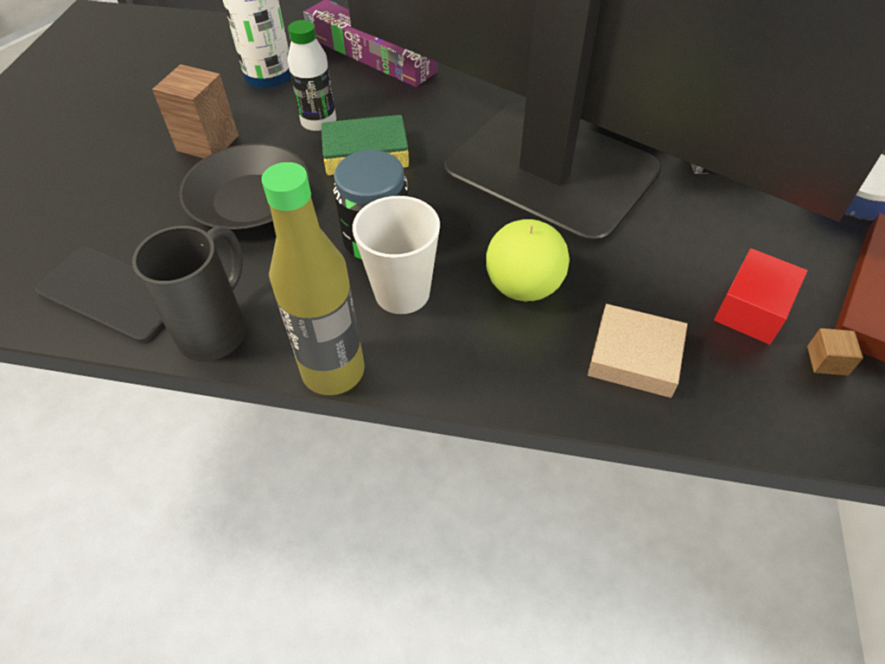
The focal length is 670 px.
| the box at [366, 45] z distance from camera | 923 mm. |
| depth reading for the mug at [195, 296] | 577 mm. |
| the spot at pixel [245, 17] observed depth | 839 mm. |
